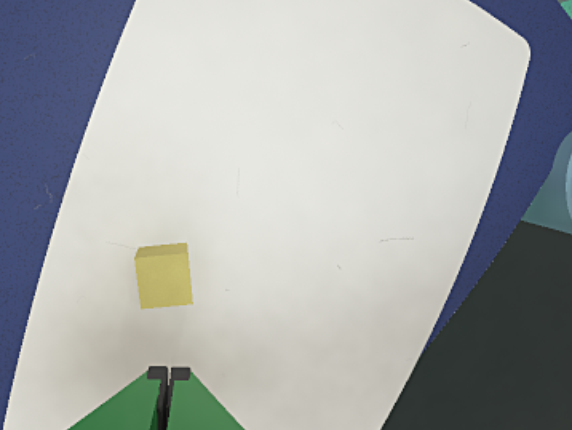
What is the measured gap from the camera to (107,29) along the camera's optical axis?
0.845 feet

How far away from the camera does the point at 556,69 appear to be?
0.331 metres

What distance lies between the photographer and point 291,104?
0.288 m

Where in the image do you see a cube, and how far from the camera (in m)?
[163, 275], 0.255 m

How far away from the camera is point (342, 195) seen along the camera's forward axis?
0.995 feet

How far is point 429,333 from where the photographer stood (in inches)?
13.13

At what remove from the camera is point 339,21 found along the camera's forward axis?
0.288 metres

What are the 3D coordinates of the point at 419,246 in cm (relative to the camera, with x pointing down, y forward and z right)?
(2.1, 32.1, 9.3)

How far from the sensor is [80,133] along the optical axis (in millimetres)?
262

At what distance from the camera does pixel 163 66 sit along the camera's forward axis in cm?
26.8
